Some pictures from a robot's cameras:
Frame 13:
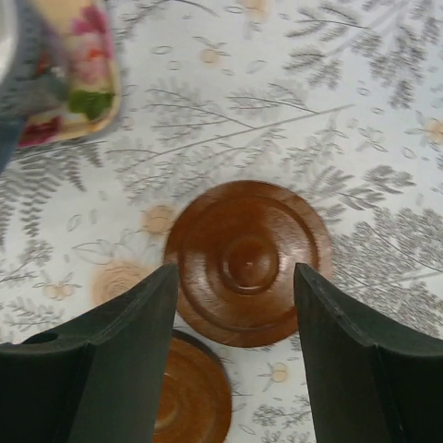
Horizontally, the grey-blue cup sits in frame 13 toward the left.
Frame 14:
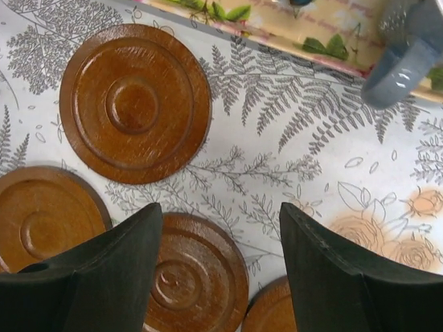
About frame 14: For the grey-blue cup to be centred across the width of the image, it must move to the left.
